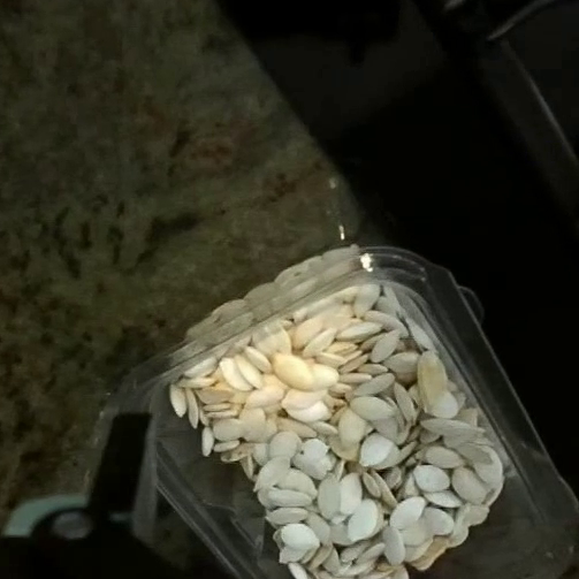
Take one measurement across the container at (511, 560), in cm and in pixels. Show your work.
Actual size ≈ 14.9 cm
Edge pixels: (196, 536), (507, 382)
Size in pixels = √((507 - 196)² + (536 - 382)²) = 347 px
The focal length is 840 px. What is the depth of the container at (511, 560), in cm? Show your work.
Distance from the camera = focal length × actual size / size in pixels = 840 × 14.9 / 347 = 36.1 cm
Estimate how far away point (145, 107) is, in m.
0.339
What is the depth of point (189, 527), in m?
0.378
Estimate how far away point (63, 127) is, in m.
0.344
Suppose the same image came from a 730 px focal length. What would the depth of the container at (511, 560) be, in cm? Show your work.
Distance from the camera = focal length × actual size / size in pixels = 730 × 14.9 / 347 = 31.3 cm
